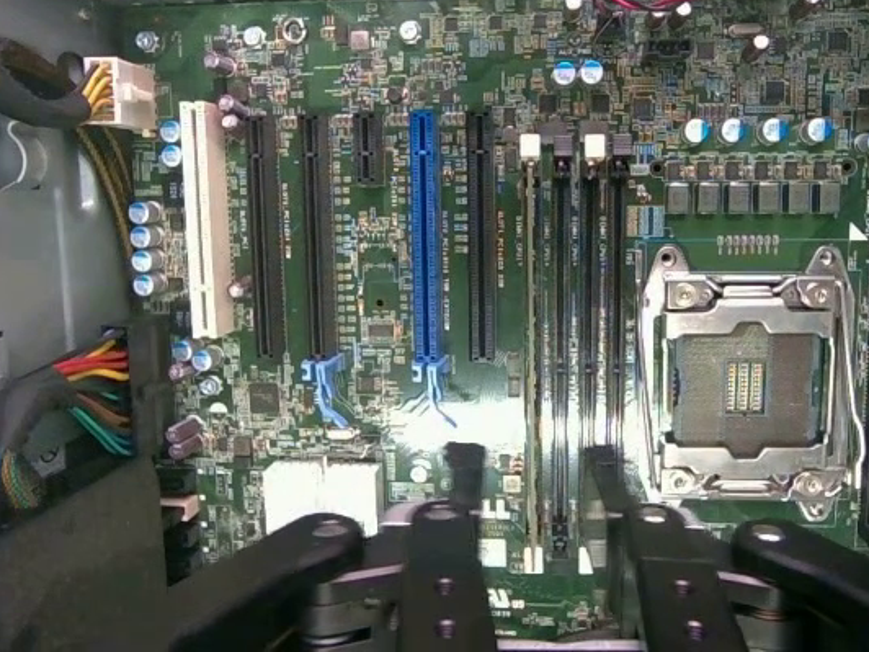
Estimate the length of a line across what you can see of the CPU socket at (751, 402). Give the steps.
Real size ≈ 8.4 cm
Opposite edges: (751, 273), (751, 499)
Size in pixels = 499 - 273 = 226 px
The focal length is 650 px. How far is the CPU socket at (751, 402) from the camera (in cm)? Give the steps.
Depth = focal length · real size / size in pixels = 650 · 8.4 / 226 = 24.2 cm
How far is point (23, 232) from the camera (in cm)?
20.6
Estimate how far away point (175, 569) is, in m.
0.251
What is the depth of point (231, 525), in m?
0.259
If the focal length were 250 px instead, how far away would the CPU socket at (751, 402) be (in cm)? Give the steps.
Depth = focal length · real size / size in pixels = 250 · 8.4 / 226 = 9.3 cm
